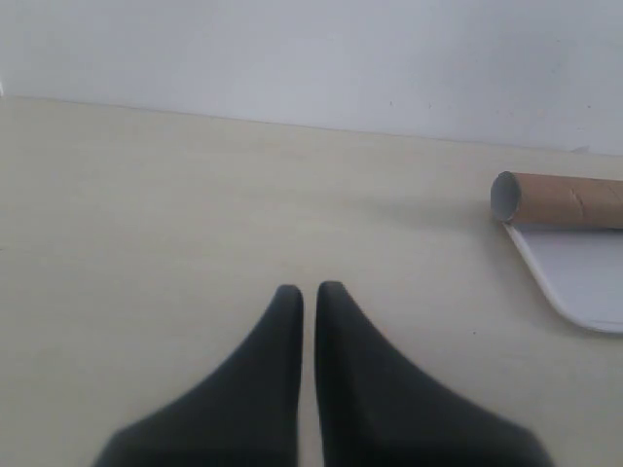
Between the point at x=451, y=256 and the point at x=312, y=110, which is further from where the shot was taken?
point at x=312, y=110
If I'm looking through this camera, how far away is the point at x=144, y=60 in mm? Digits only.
638
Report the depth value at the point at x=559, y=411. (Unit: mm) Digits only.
315
